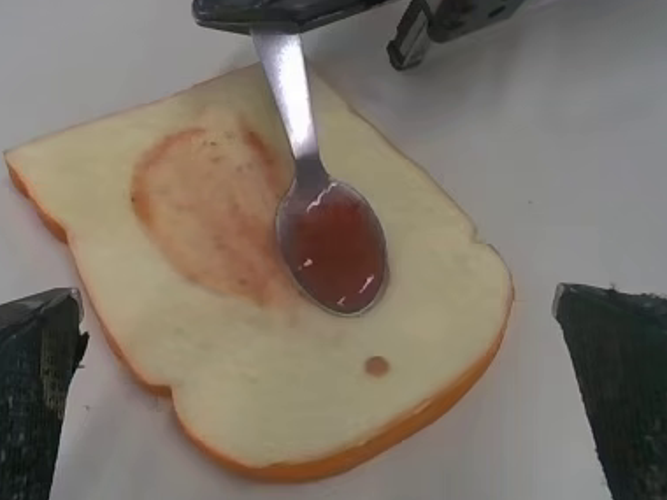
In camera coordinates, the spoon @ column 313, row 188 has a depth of 205 millimetres.
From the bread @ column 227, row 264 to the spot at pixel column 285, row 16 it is 75 millimetres.
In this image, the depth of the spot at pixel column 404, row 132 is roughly 253 millimetres.
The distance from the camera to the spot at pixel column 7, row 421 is 70 millimetres.
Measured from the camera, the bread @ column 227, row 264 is 197 millimetres away.
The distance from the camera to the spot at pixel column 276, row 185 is 218 millimetres.
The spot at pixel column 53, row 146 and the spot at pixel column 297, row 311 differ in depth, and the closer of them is the spot at pixel column 297, row 311.
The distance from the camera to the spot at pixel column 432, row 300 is 193 millimetres.
